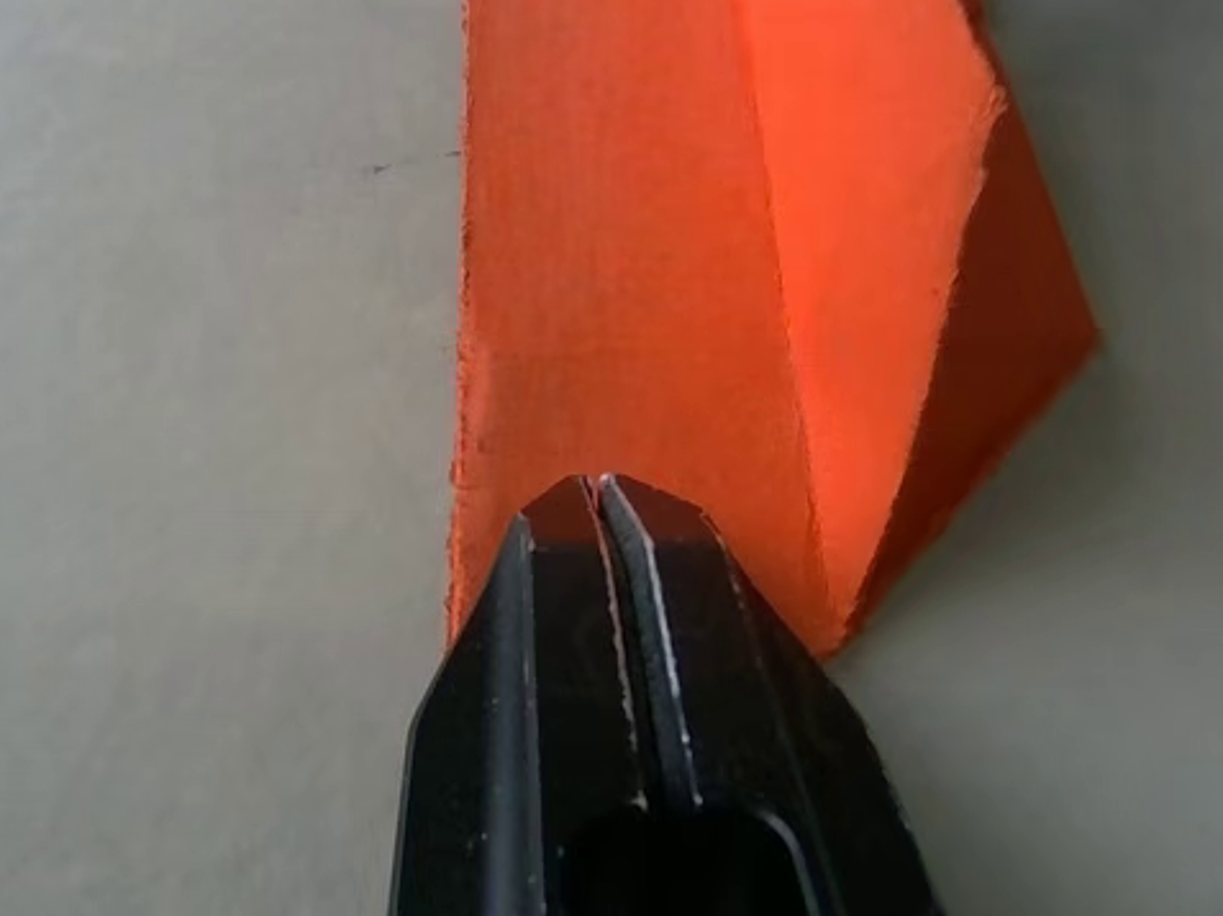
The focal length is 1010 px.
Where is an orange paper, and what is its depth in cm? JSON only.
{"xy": [770, 286], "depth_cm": 11.3}
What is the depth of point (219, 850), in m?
0.088
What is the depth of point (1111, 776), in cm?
8.6
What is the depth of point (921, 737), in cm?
8.9
